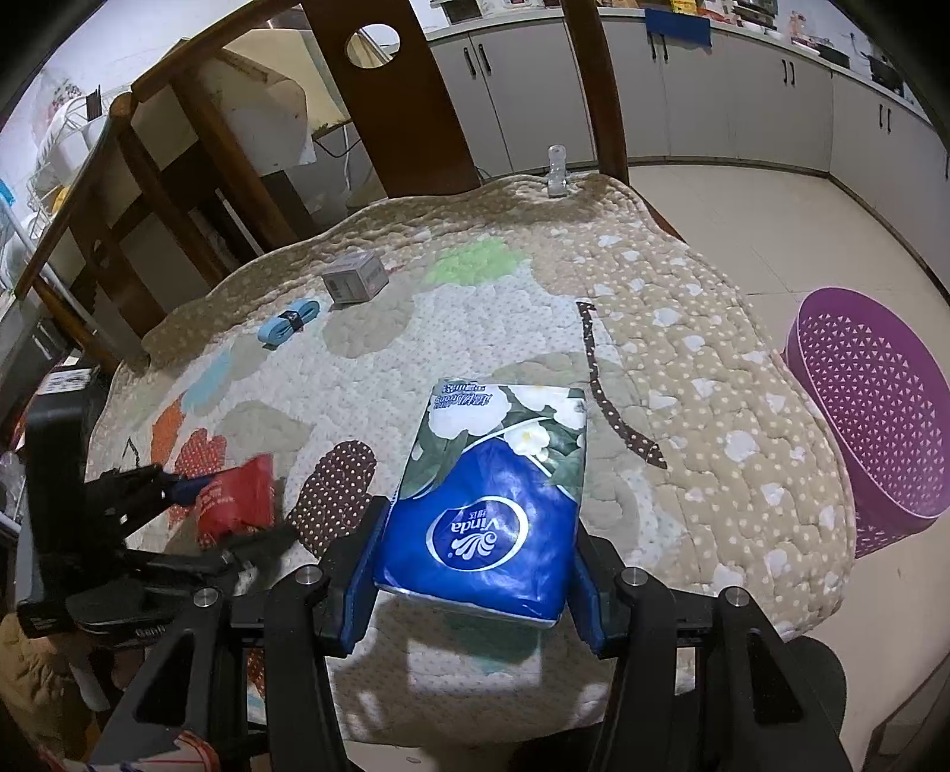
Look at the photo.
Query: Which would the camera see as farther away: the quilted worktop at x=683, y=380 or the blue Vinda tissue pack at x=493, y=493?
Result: quilted worktop
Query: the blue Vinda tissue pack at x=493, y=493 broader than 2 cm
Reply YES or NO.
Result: YES.
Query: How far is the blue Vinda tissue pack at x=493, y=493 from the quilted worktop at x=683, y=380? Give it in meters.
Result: 0.130
